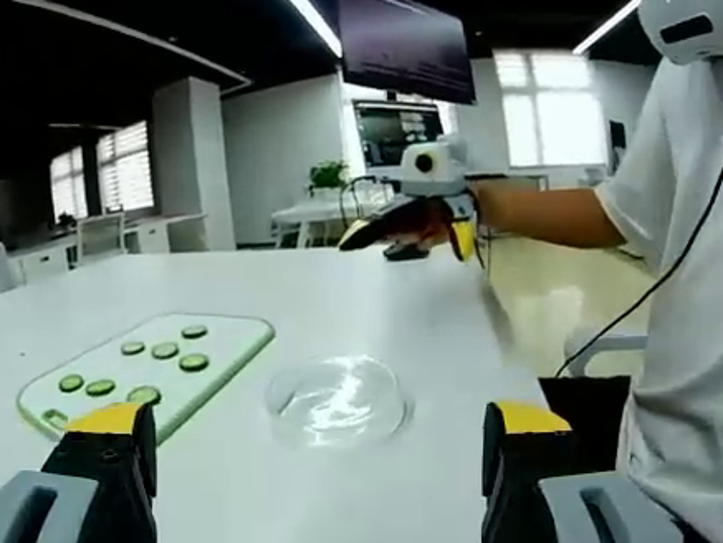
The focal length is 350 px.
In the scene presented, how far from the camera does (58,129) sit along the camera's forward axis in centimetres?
318.1

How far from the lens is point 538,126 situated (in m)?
4.077

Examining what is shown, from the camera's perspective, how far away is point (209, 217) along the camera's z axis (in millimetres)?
4112

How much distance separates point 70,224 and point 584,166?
706.1cm

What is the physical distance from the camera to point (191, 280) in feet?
2.200

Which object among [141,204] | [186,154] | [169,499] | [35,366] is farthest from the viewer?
[141,204]

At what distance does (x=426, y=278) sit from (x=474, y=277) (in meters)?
0.080

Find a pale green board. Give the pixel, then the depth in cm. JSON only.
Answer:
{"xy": [209, 360], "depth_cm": 32.3}

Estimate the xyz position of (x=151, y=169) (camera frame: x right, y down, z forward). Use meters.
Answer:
(-2.901, -1.377, 4.073)

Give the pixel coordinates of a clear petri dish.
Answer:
[339, 401]

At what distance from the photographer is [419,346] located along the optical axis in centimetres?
34.9

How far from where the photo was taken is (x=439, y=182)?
1.339ft

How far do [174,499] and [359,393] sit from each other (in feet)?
0.545

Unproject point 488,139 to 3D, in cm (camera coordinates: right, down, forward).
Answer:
(177.6, -172.3, 429.4)

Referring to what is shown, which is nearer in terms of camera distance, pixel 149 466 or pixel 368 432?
pixel 149 466

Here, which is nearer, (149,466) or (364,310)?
(149,466)

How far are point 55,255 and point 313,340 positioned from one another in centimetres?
245.4

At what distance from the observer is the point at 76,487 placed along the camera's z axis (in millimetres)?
47

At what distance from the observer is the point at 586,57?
11.728ft
